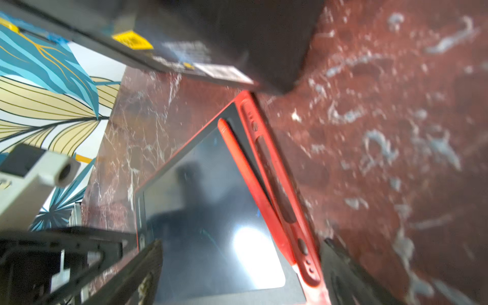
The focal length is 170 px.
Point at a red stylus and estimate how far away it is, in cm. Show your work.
Location: (270, 217)
Opposite edges: (220, 118), (294, 264)
Size in the image = sqrt((294 - 220)^2 + (264 - 118)^2) = 164 px
True size ≈ 11.3 cm
Distance from the camera = focal length * true size / size in the image = 170 * 11.3 / 164 = 11.7 cm
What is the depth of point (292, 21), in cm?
9.2
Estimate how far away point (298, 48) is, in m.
0.105
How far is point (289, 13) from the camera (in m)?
0.088
